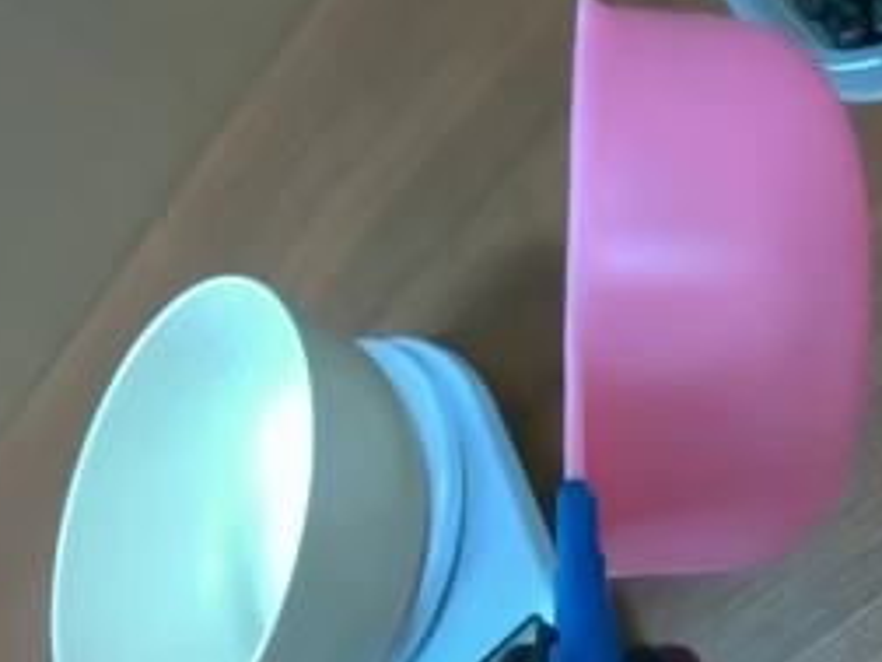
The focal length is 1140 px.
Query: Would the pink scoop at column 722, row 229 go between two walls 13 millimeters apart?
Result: Nope
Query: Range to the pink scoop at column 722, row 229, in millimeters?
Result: The camera is 122 millimeters from the pink scoop at column 722, row 229.
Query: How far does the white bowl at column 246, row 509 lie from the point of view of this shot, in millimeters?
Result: 451 millimeters, roughly.
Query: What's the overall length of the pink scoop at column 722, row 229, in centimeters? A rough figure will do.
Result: Maybe 7 centimeters.
